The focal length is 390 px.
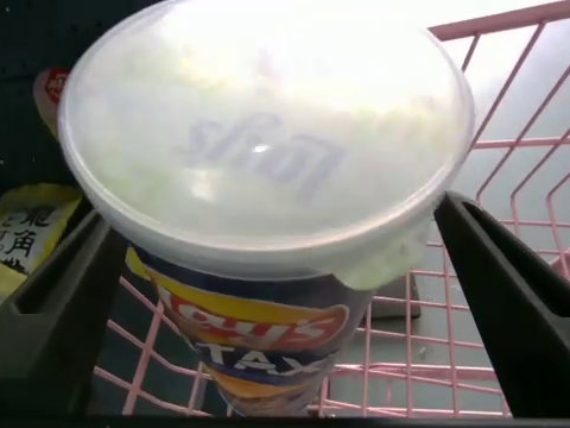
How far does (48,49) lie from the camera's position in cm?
32.5

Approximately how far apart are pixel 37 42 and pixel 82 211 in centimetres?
20.2

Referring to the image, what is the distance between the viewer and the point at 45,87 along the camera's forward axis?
0.31 metres

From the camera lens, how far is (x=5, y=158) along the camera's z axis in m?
0.46

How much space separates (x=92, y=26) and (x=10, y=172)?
11.05 inches

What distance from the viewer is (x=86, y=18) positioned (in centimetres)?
30.0

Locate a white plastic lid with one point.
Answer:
(265, 131)

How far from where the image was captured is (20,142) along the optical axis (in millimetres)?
429

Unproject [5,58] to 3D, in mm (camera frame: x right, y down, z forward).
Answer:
(-256, -142, 339)

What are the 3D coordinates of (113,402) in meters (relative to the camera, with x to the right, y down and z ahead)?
(-0.150, 0.165, 0.331)

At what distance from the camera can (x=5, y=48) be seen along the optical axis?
1.084 feet

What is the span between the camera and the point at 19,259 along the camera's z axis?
1.364 feet

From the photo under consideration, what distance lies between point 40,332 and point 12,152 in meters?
0.48

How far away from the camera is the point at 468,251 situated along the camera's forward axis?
107mm
